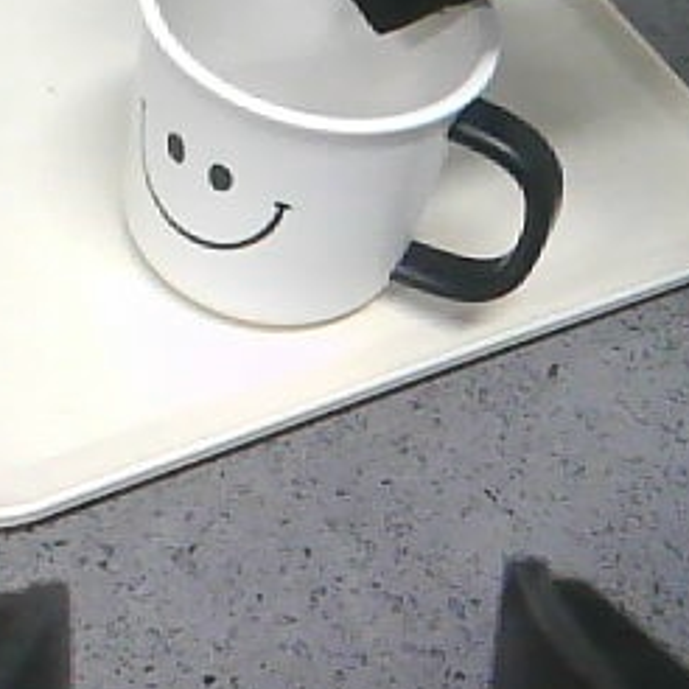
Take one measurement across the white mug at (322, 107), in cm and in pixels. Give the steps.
True size ≈ 9.9 cm
Edge pixels: (136, 96), (521, 120)
Apparent size = sqrt((521 - 136)^2 + (120 - 96)^2) = 386 px
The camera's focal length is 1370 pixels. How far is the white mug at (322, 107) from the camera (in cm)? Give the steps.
Distance = focal length * true size / apparent size = 1370 * 9.9 / 386 = 35.1 cm
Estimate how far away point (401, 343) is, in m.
0.399
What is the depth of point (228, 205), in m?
0.353
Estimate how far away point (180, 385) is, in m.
0.378
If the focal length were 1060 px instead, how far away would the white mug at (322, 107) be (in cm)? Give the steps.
Distance = focal length * true size / apparent size = 1060 * 9.9 / 386 = 27.2 cm
